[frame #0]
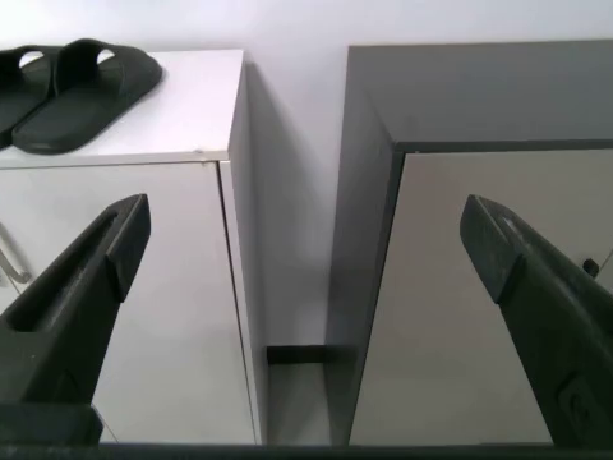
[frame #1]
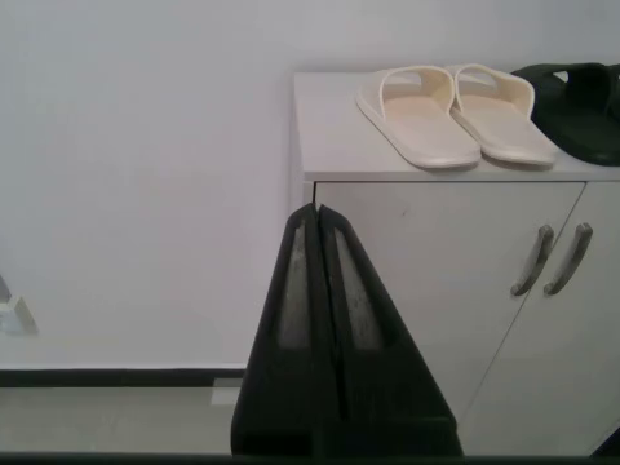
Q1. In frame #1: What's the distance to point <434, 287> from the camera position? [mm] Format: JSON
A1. {"estimate_mm": 384}

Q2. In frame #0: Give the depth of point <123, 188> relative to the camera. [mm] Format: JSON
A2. {"estimate_mm": 378}

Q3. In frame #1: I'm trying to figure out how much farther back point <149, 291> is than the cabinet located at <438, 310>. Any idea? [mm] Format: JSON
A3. {"estimate_mm": 263}

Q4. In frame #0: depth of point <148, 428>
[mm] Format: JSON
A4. {"estimate_mm": 678}

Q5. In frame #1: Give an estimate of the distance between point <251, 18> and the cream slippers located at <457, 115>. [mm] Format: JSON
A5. {"estimate_mm": 248}

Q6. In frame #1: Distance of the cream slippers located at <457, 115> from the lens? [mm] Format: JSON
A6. {"estimate_mm": 365}

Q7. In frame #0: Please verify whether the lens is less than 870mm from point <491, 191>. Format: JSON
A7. {"estimate": true}

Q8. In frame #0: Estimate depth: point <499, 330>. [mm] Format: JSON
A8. {"estimate_mm": 557}

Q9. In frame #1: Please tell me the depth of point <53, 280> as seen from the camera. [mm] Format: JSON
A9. {"estimate_mm": 638}

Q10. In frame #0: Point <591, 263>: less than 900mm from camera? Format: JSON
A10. {"estimate": true}

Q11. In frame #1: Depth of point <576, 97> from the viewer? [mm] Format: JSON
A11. {"estimate_mm": 397}

